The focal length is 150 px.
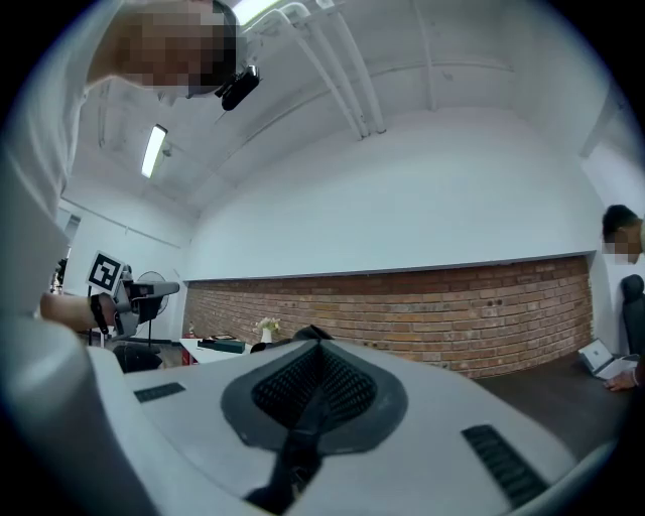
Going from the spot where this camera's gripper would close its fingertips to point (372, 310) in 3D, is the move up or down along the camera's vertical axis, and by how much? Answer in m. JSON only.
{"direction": "down", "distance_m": 0.278}

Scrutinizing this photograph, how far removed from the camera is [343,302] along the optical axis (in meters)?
1.033

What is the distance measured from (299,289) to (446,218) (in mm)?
1161

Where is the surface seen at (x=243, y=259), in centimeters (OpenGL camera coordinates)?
(-84.3, -0.1, -150.6)

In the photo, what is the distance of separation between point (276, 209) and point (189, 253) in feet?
8.014

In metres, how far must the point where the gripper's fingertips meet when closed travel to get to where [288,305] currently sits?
1.210

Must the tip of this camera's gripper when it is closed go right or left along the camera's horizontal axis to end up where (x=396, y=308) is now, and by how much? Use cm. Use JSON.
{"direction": "right", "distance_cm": 45.9}

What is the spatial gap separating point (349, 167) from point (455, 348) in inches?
59.25

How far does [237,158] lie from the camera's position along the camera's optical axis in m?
1.695

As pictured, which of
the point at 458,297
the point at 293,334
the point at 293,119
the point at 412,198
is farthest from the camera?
the point at 293,119

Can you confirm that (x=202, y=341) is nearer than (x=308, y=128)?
Yes

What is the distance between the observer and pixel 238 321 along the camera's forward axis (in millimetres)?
1488

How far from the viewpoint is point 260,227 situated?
1502mm

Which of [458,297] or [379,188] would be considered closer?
[458,297]

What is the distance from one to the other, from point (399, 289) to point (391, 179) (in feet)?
2.547

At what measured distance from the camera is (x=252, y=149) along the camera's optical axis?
1593 mm

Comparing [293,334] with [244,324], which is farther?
[244,324]

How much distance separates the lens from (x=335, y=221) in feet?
3.642

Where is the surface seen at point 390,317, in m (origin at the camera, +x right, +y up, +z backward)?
(0.416, -0.362, -0.862)

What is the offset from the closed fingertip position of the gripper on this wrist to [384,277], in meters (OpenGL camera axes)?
(0.408, -0.066, -0.844)

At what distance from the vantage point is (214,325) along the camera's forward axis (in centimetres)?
172.3

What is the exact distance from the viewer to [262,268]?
4.378 ft

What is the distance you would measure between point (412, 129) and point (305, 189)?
1.145 metres

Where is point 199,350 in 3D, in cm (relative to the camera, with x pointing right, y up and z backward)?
(-95.8, -70.3, -87.9)

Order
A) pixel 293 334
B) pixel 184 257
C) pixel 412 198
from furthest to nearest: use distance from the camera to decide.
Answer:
pixel 184 257
pixel 293 334
pixel 412 198

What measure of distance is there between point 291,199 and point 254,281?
928 millimetres

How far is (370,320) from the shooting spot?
914 millimetres
